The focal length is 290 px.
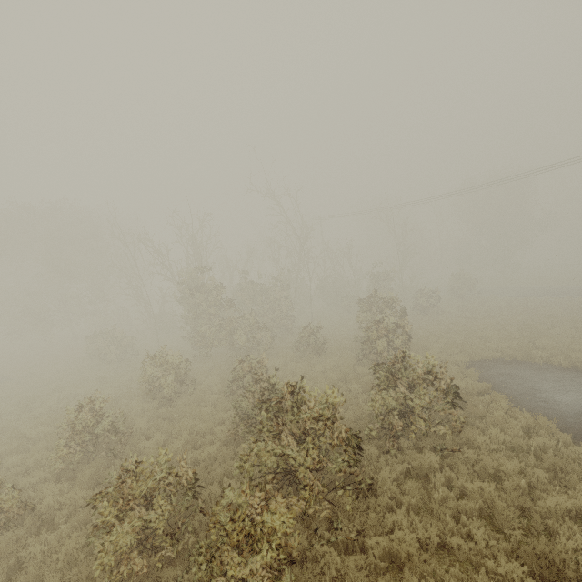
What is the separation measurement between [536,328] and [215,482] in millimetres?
20516

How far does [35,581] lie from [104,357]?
17933 millimetres

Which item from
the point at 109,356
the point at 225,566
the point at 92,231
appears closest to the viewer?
the point at 225,566

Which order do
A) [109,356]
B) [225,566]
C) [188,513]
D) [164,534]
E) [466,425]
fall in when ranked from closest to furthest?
[225,566]
[164,534]
[188,513]
[466,425]
[109,356]

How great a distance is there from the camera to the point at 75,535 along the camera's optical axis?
20.5ft

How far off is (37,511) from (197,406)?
614 centimetres

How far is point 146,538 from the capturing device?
555 centimetres

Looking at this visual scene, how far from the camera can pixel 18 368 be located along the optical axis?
2212 cm

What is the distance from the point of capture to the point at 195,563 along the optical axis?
5.48 meters

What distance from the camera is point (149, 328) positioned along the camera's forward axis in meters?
23.3

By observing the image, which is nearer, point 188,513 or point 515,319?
point 188,513

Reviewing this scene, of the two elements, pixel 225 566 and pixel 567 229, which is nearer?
pixel 225 566

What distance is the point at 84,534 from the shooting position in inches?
257

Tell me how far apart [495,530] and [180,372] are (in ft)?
40.8

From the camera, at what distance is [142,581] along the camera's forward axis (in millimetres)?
5535

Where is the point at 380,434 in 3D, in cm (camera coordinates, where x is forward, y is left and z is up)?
(930, -286, -458)

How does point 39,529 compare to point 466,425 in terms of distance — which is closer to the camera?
point 39,529

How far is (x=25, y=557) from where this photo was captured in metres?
6.53

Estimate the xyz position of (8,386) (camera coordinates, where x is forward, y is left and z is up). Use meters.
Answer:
(17.64, 17.12, -5.76)

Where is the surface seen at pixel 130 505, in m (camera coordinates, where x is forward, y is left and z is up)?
(5.70, 3.14, -4.19)
